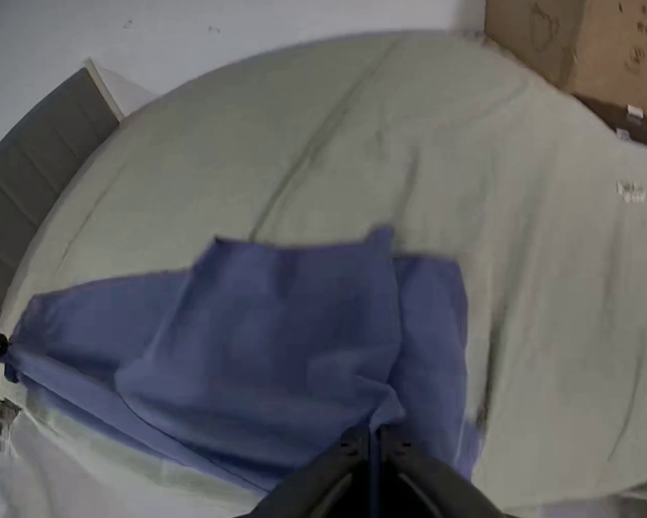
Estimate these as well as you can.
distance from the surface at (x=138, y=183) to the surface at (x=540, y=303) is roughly 601 millimetres
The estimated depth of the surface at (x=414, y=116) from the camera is 352 millimetres.
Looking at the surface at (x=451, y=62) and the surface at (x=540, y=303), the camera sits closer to the surface at (x=540, y=303).
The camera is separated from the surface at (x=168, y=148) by 517 millimetres.
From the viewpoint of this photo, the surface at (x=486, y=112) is 337 millimetres away.
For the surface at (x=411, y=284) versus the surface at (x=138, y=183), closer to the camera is the surface at (x=411, y=284).
